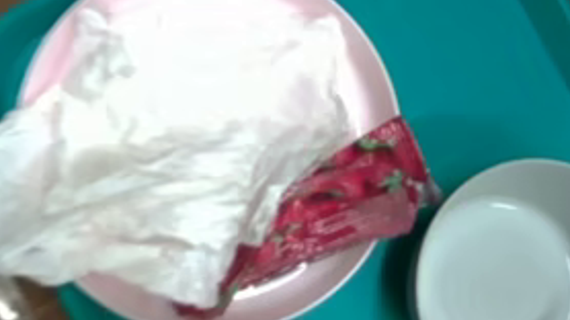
foreground pick, point <357, 181> vs point <316, 46> - Point <357, 181>
foreground pick, point <390, 97> vs point <394, 128> - Point <394, 128>
sensor-to-point <46, 189> distance - 307 millimetres
point <327, 52> depth - 350 millimetres
point <292, 288> camera distance - 329 millimetres
Euclidean distance point <390, 97> to point <394, 128> - 50 millimetres
point-to-point distance point <292, 288>–point <357, 181> - 68 millimetres
